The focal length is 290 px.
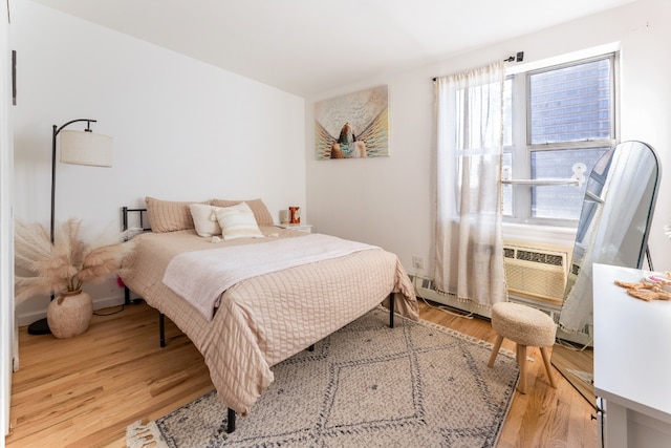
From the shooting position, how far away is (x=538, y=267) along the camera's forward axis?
235 cm

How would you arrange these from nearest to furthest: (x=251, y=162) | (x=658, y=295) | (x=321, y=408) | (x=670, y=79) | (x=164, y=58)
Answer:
1. (x=658, y=295)
2. (x=321, y=408)
3. (x=670, y=79)
4. (x=164, y=58)
5. (x=251, y=162)

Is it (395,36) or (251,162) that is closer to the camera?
(395,36)

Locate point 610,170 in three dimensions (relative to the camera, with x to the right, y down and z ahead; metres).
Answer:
(1.65, -0.32, 1.74)

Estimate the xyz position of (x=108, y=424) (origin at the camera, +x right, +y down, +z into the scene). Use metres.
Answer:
(-1.07, 0.94, 1.37)

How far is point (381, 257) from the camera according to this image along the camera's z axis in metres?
2.10

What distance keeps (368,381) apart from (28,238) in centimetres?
241

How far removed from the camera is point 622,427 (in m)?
0.50

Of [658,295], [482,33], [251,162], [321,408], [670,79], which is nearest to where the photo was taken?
[658,295]

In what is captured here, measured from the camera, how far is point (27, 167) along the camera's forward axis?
223cm

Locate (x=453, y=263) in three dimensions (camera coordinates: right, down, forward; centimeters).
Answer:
(114, 38, 280)

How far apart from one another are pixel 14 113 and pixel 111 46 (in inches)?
37.1

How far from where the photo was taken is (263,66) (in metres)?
3.19

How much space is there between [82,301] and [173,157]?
5.00ft

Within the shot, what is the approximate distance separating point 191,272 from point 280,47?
225cm

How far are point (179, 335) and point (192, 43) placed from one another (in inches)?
102

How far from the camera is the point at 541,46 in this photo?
7.62 feet

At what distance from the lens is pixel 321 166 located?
4.01 m

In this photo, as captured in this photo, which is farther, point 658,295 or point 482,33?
point 482,33

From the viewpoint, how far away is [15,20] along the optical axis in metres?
2.15

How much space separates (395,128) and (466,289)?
5.93 feet

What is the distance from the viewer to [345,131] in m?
3.64
